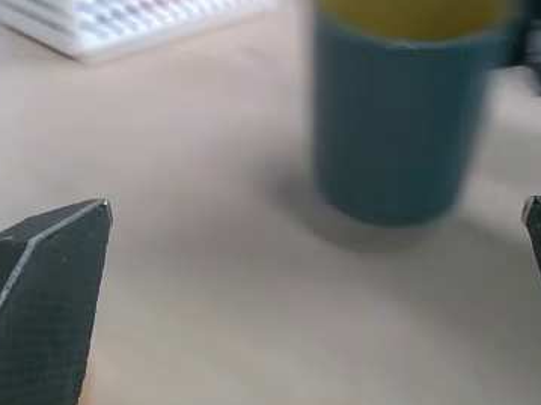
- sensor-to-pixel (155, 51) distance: 0.474 m.
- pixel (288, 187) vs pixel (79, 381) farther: Pixel (288, 187).
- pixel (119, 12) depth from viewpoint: 0.471 m.
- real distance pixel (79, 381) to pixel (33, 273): 0.024 m.
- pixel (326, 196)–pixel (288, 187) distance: 0.026 m.
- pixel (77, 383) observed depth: 0.086 m.
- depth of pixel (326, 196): 0.299 m.
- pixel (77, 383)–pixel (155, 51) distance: 0.420 m.
